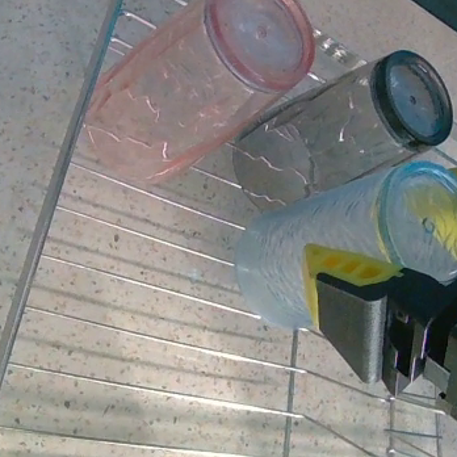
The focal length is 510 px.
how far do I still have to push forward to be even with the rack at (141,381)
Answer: 16.3 centimetres
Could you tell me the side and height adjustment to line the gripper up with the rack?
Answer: 6.3 centimetres left, 19.2 centimetres down
